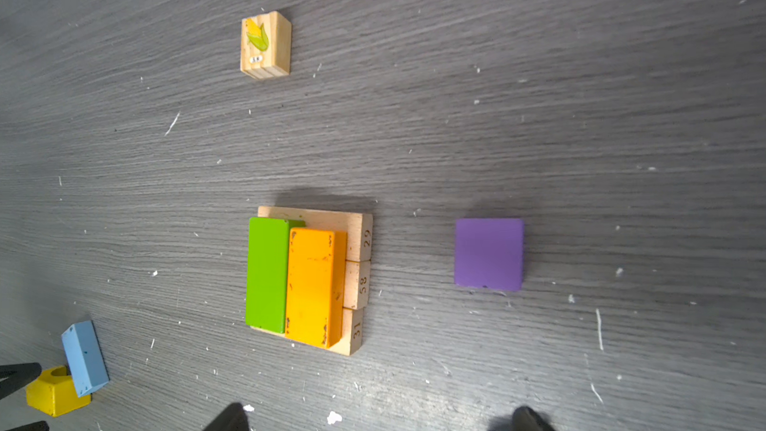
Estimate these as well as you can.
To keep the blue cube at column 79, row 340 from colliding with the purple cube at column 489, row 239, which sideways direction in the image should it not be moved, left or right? Right
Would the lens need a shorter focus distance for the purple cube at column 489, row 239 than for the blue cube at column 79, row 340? Yes
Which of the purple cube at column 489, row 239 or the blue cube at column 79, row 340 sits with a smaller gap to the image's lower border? The blue cube
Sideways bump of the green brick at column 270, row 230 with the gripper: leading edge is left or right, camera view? Left
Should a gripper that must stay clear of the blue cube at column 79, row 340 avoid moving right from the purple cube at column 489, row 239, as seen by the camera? No
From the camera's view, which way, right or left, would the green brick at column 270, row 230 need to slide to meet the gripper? Right
